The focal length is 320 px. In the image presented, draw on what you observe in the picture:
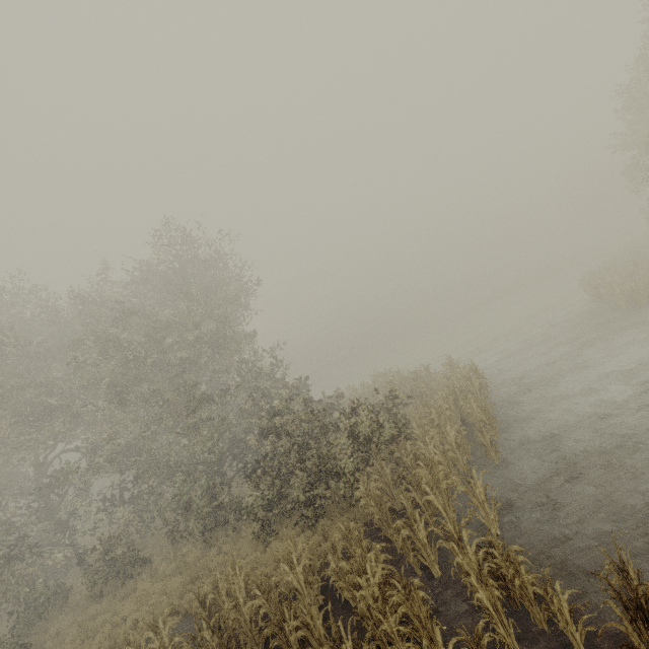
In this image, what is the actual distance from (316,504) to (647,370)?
516 inches

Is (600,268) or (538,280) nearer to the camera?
(600,268)

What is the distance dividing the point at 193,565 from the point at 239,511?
253 centimetres

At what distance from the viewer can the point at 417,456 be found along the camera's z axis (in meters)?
11.4

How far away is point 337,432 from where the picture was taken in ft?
42.9

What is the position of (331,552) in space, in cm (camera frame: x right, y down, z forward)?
(17, 574, 819)

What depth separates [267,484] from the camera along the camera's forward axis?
13.0m

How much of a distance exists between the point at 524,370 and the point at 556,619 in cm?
1437

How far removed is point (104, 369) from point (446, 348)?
3182cm

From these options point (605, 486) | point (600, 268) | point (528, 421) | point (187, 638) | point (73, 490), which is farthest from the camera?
point (600, 268)

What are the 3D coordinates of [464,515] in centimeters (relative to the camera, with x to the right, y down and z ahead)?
(398, 542, 920)

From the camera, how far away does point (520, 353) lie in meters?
21.3

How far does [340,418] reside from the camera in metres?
13.1

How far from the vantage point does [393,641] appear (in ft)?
20.3

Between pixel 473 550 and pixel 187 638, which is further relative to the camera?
pixel 187 638

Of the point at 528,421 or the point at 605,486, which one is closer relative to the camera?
the point at 605,486

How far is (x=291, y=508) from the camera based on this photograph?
12.9 meters

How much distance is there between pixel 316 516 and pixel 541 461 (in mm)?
7859

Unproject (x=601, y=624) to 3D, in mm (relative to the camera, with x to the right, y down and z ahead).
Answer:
(4524, 4888, 5293)

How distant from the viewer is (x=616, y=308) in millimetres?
20672

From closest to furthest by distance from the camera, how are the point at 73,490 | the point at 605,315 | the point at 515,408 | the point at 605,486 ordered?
the point at 605,486, the point at 515,408, the point at 605,315, the point at 73,490
